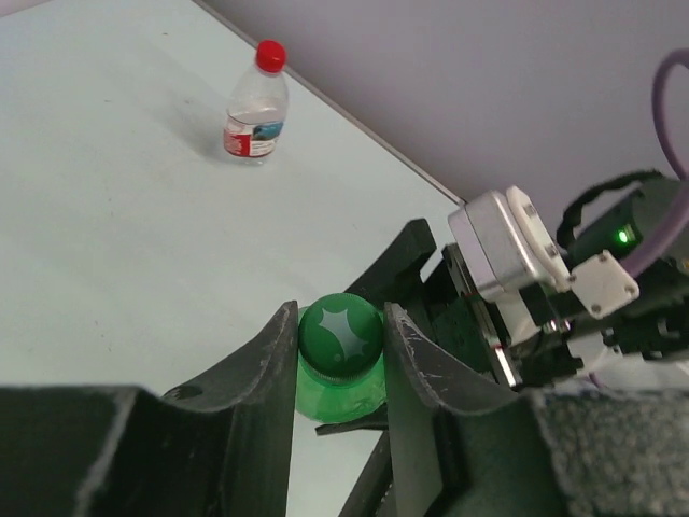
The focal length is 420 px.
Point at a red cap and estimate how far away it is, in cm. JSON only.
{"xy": [271, 54], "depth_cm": 43.8}
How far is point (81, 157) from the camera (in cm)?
49.3
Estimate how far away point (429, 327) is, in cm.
25.8
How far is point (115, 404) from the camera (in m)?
0.037
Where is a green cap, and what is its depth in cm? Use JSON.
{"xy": [340, 327], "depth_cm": 14.7}
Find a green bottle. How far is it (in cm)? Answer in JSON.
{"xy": [340, 374], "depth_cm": 14.3}
